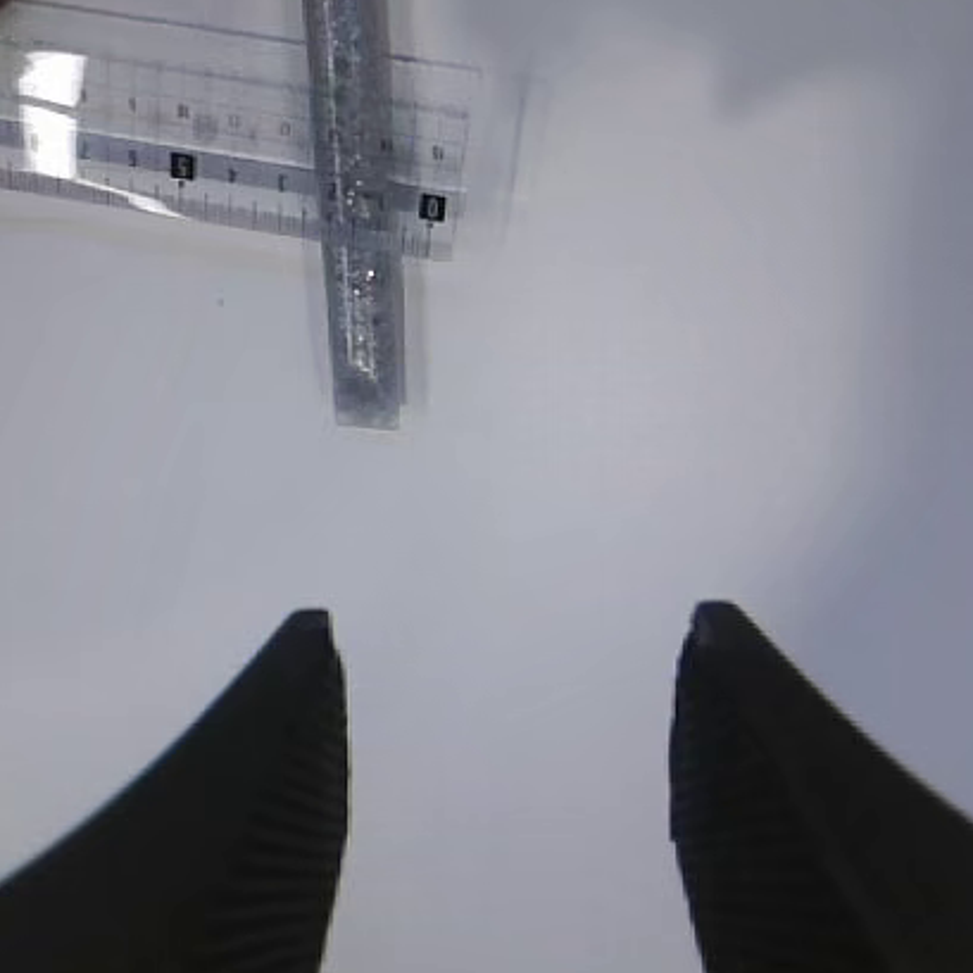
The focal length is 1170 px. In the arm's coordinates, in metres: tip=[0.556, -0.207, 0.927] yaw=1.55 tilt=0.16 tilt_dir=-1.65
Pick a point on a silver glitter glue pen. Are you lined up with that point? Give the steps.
Silver glitter glue pen: pixel (348, 60)
Spot straight below the gripper: (591, 263)
Error right in the picture ≈ -0.047 m
Error up in the picture ≈ 0.040 m
Picture right, in the arm's axes = (cos(yaw), sin(yaw)) = (cos(1.55), sin(1.55)) = (0.021, 1.000)
Picture up, in the arm's axes = (-sin(yaw), cos(yaw)) = (-1.000, 0.021)
Move = error right × picture right + error up × picture up = -0.047 × (0.021, 1.000) + 0.040 × (-1.000, 0.021) = (-0.041, -0.046) m
Target = tip + move = (0.556, -0.207) + (-0.041, -0.046) = (0.515, -0.253) m
Length of the move = √((-0.041)² + (-0.046)²) = 0.062 m
Lined up (within 0.02 m)? 0.062 ≥ 0.02, so no
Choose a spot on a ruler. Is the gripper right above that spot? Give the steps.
Ruler: pixel (77, 105)
Spot straight below the gripper: (591, 263)
Error right in the picture ≈ -0.102 m
Error up in the picture ≈ 0.030 m
Picture right, in the arm's axes = (cos(yaw), sin(yaw)) = (cos(1.55), sin(1.55)) = (0.021, 1.000)
Picture up, in the arm's axes = (-sin(yaw), cos(yaw)) = (-1.000, 0.021)
Move = error right × picture right + error up × picture up = -0.102 × (0.021, 1.000) + 0.030 × (-1.000, 0.021) = (-0.032, -0.101) m
Target = tip + move = (0.556, -0.207) + (-0.032, -0.101) = (0.524, -0.308) m
Length of the move = √((-0.032)² + (-0.101)²) = 0.106 m
Lined up (within 0.02 m)? 0.106 ≥ 0.02, so no
